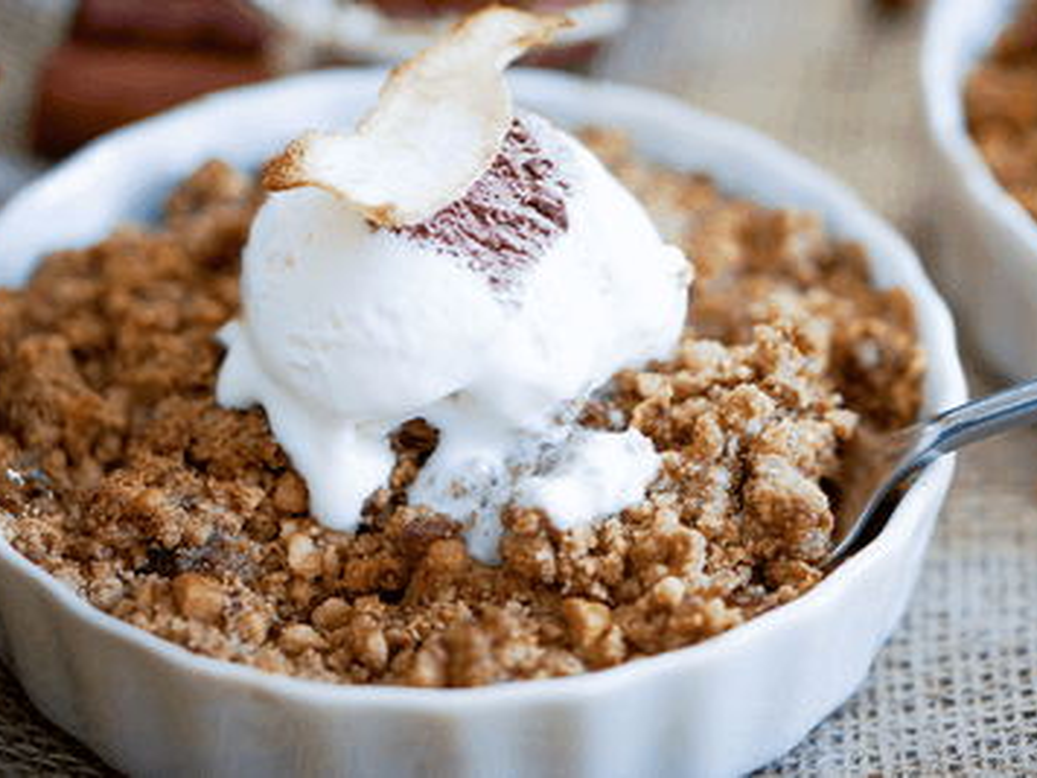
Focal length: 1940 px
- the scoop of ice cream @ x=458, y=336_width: 5.5cm
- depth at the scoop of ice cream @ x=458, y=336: 22.0cm
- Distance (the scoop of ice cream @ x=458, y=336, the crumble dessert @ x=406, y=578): 2.9cm
